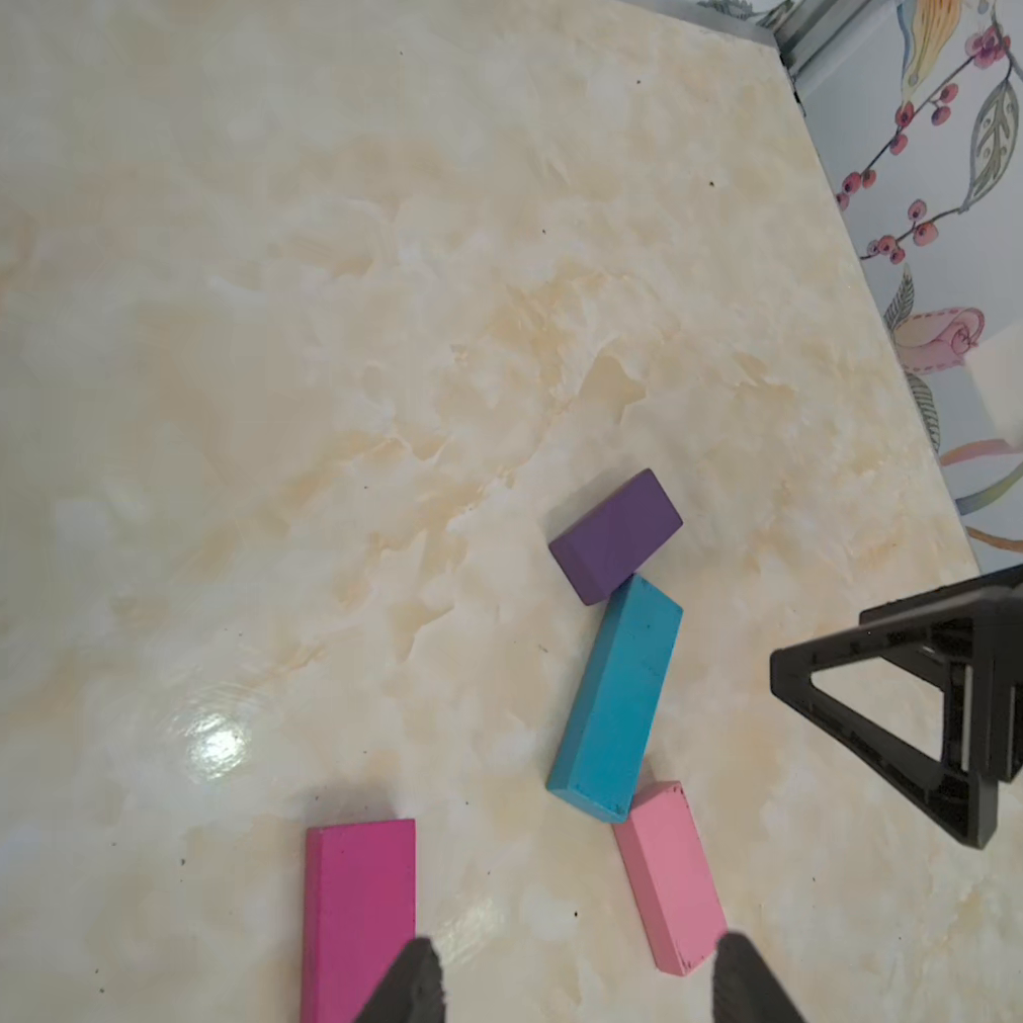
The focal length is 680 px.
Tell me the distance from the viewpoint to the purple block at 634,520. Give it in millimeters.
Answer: 292 millimetres
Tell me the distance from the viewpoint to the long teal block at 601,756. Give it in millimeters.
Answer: 252 millimetres
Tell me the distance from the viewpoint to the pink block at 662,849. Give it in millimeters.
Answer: 258 millimetres
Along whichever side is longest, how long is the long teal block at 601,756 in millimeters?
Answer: 91 millimetres
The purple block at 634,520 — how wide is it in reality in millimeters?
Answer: 30 millimetres
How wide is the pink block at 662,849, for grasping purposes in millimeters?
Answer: 32 millimetres
